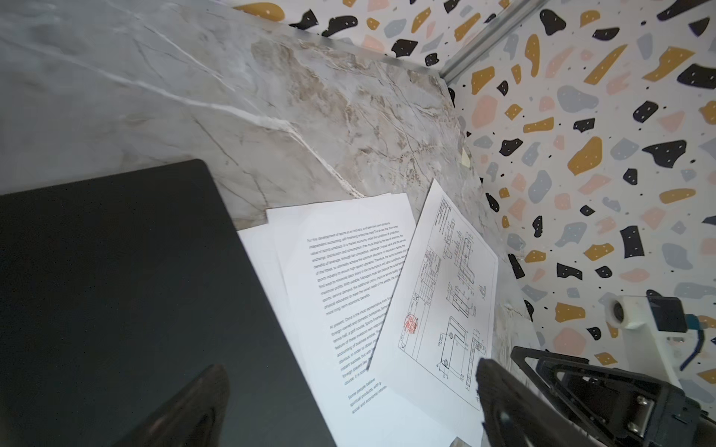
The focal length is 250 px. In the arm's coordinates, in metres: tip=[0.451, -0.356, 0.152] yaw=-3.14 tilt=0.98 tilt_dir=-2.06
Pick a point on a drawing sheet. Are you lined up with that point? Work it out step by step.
Drawing sheet: at (436, 334)
Spot straight below the gripper: (251, 357)
Offset right in the picture ≈ 0.233 m
Offset up in the picture ≈ 0.014 m
Picture right, in the arm's axes = (cos(yaw), sin(yaw)) = (cos(-3.14), sin(-3.14)) = (-1.000, -0.002)
Picture up, in the arm's axes = (-sin(yaw), cos(yaw)) = (0.002, -1.000)
Move = offset right · picture right + offset up · picture up = 0.233 · (-1.000, -0.002) + 0.014 · (0.002, -1.000) = (-0.233, -0.014) m
Target = tip + move = (0.451, -0.356) + (-0.233, -0.014) = (0.218, -0.370) m
Length of the move = √((-0.233)² + (-0.014)²) = 0.233 m
Lined up (within 0.02 m)? 0.233 ≥ 0.02, so no
